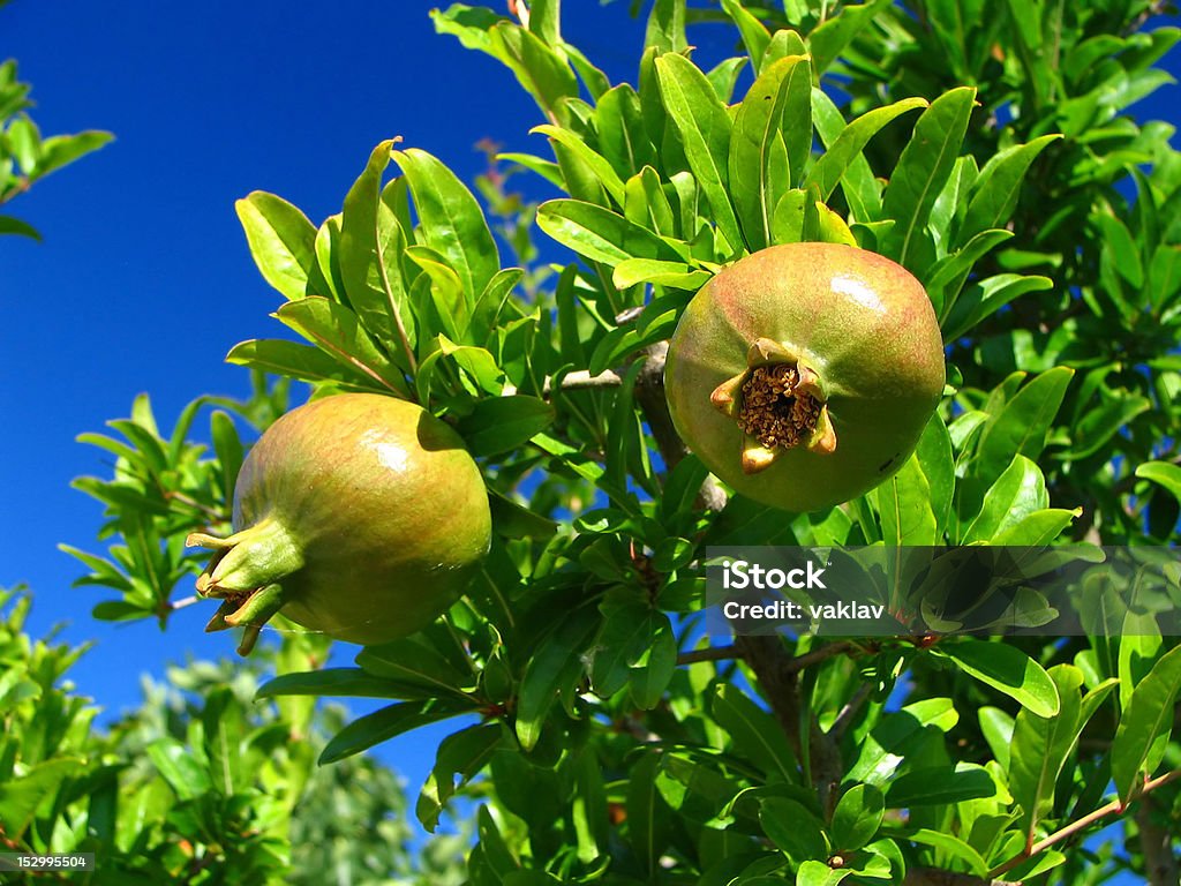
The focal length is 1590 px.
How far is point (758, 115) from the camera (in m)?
0.465
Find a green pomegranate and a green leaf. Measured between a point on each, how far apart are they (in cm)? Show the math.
Green pomegranate: pixel (348, 524), depth ≈ 44.0 cm
Green leaf: pixel (375, 256), depth ≈ 48.9 cm
Gap in the image plane ≈ 8.0 cm
Depth gap = 48.9 - 44.0 = 4.9 cm
Total distance = √(gap in the image plane² + depth gap²) = √(8.0² + 4.9²) = 9.4 cm
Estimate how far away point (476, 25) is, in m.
0.645
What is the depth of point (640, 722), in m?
0.703
